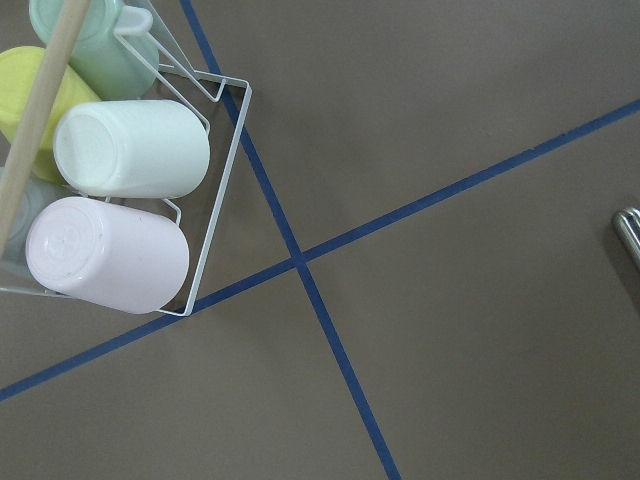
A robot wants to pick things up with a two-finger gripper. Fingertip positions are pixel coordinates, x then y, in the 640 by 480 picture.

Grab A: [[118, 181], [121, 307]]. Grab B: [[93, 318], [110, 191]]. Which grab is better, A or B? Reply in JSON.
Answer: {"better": "B", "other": "blocked"}

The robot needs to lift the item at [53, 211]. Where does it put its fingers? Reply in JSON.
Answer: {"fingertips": [[92, 193], [103, 315]]}

